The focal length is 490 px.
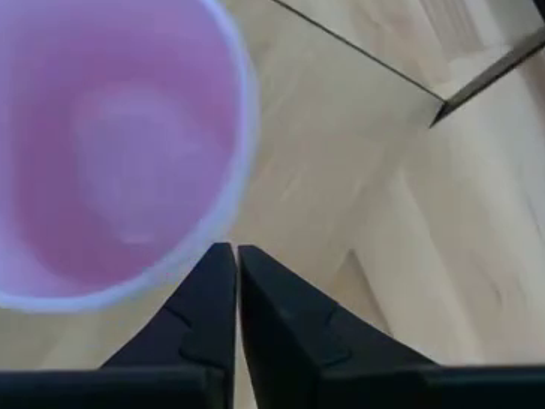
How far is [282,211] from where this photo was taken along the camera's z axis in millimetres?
200

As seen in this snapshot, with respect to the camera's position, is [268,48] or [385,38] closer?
[268,48]

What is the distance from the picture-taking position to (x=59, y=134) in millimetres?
176

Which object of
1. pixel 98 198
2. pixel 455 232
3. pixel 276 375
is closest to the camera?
pixel 276 375

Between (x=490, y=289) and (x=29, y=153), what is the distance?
21.2 cm

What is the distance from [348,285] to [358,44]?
0.405 ft

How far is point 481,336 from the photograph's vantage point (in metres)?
0.242

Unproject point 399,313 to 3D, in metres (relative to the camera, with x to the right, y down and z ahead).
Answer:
(0.058, 0.051, 0.241)

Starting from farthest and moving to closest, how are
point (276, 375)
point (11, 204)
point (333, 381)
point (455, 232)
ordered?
1. point (455, 232)
2. point (11, 204)
3. point (276, 375)
4. point (333, 381)

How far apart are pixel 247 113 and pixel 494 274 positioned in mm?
178

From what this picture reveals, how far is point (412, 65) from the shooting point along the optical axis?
260 mm

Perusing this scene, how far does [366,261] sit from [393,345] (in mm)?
176

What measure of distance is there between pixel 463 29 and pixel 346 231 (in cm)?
13.8

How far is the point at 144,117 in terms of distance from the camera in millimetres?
190

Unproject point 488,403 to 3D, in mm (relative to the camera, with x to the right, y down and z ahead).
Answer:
(16, 15, 39)

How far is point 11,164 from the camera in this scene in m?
0.150

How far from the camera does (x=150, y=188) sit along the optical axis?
0.188 meters

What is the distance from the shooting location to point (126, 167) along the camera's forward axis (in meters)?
0.188

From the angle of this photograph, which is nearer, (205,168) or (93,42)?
(93,42)

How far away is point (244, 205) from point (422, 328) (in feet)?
0.351

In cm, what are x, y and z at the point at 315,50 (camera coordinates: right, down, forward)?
(1.8, -6.6, 21.0)

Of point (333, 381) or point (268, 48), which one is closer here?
point (333, 381)

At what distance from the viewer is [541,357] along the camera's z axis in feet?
0.799
